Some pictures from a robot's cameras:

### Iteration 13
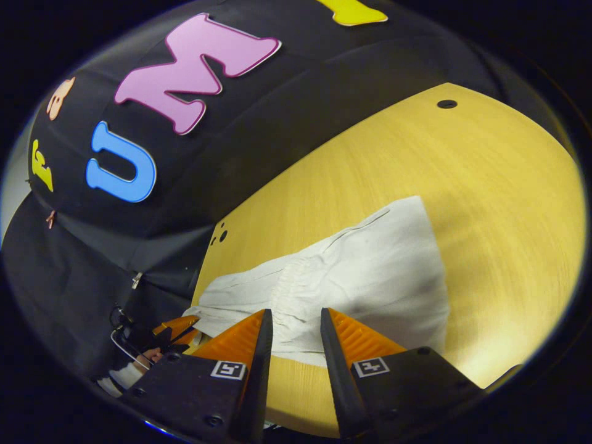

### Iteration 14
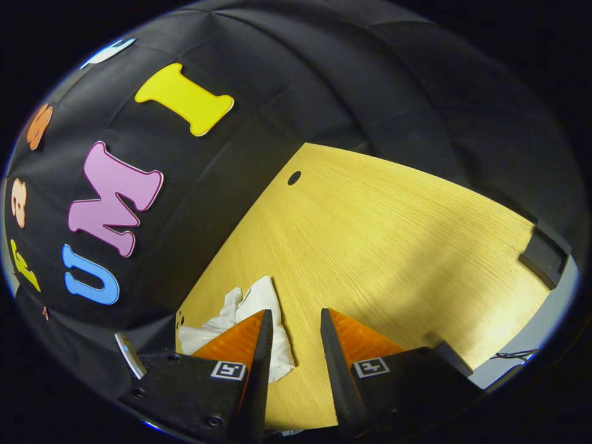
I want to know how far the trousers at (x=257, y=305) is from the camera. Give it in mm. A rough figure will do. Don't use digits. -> Three hundred sixty-five millimetres
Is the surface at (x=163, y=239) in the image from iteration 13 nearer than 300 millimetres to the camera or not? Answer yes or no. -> No
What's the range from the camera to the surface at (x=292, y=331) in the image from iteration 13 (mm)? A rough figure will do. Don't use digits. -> Two hundred forty-three millimetres
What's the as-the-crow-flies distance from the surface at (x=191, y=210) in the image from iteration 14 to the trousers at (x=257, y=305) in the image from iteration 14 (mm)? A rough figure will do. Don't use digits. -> Four hundred twenty-two millimetres
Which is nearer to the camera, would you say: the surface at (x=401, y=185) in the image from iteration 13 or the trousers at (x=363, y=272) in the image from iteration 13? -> The trousers at (x=363, y=272) in the image from iteration 13
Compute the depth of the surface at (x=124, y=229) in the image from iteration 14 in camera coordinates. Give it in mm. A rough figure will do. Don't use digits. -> Four hundred eighty-one millimetres
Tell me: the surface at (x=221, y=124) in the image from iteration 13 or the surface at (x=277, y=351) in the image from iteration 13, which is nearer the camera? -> The surface at (x=277, y=351) in the image from iteration 13
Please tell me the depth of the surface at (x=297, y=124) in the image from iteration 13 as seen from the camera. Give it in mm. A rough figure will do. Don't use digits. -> Four hundred seventy-two millimetres
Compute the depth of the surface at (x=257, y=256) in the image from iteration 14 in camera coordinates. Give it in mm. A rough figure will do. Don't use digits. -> Four hundred ninety-three millimetres
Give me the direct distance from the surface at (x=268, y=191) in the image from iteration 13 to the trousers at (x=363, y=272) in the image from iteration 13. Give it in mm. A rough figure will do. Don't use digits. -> Four hundred ninety millimetres
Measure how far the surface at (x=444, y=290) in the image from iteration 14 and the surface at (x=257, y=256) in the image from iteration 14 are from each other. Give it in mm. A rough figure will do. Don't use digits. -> Four hundred twenty-four millimetres
